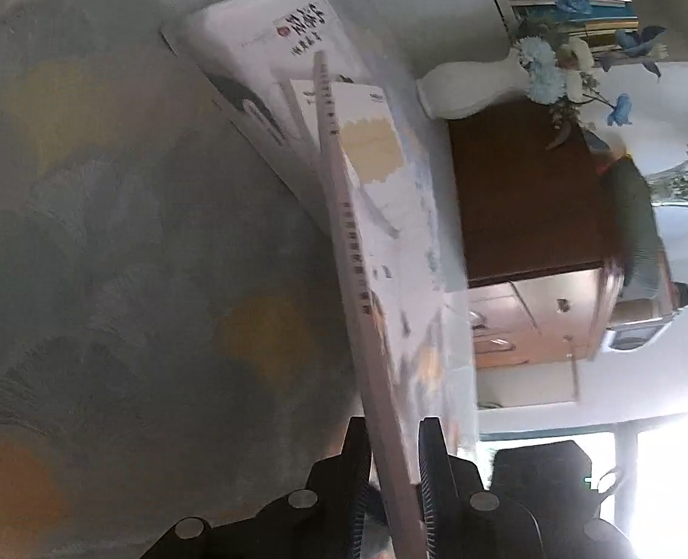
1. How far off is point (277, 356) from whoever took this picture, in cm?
It's 18.2 centimeters away.
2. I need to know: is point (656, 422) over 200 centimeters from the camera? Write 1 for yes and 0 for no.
0
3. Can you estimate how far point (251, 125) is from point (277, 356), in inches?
About 5.0 inches, straight-line.
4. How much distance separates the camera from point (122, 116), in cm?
Close to 12.8 centimeters.
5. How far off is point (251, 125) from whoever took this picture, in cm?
19.3 centimeters.
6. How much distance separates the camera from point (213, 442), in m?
It's 0.138 meters away.
